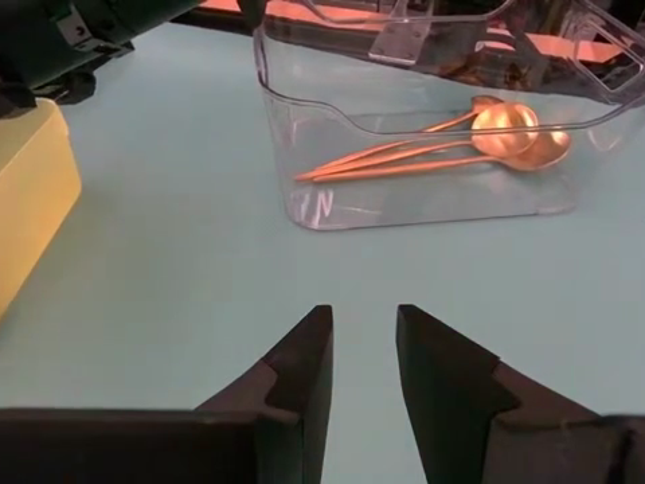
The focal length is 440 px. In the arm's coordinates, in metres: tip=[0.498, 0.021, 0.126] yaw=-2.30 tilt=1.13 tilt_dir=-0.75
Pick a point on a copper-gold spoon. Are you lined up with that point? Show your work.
Copper-gold spoon: pixel (547, 152)
Going straight down, the gripper lands at: (336, 480)
Gap right in the picture ≈ 0.162 m
Gap up in the picture ≈ 0.216 m
Picture right, in the arm's axes = (cos(yaw), sin(yaw)) = (cos(-2.30), sin(-2.30)) = (-0.666, -0.746)
Picture up, in the arm's axes = (-sin(yaw), cos(yaw)) = (0.746, -0.666)
Move = gap right · picture right + gap up · picture up = 0.162 · (-0.666, -0.746) + 0.216 · (0.746, -0.666) = (0.053, -0.265) m
New position = tip + move = (0.498, 0.021) + (0.053, -0.265) = (0.551, -0.244) m
Distance to move = √(0.053² + (-0.265)²) = 0.270 m
Lined up (within 0.02 m)? 0.270 ≥ 0.02, so no
